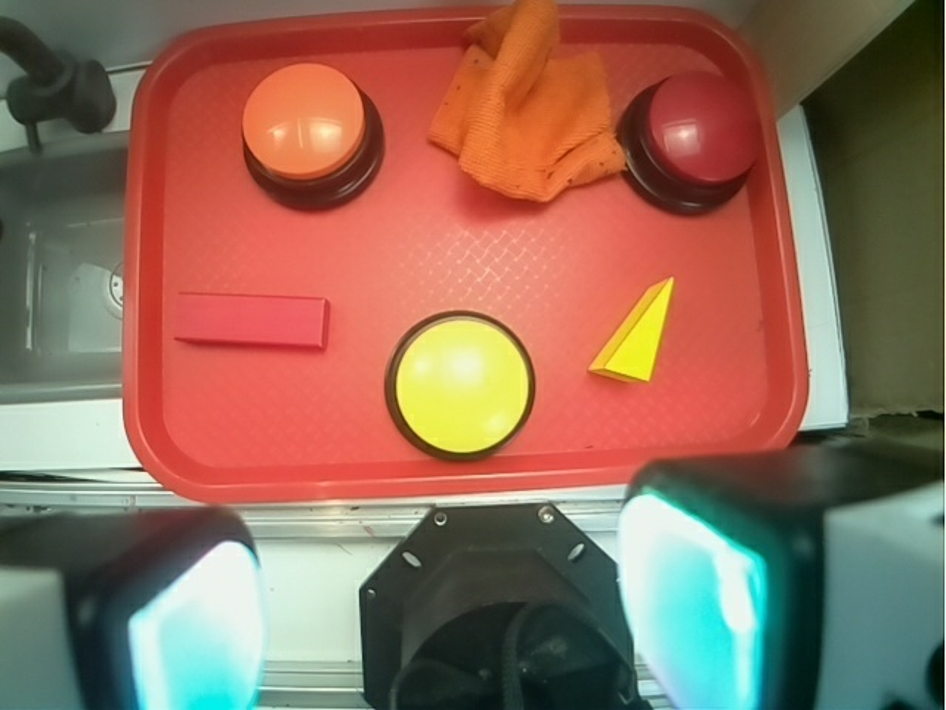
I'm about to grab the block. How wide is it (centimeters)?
2.9 centimeters

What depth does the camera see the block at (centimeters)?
28.2 centimeters

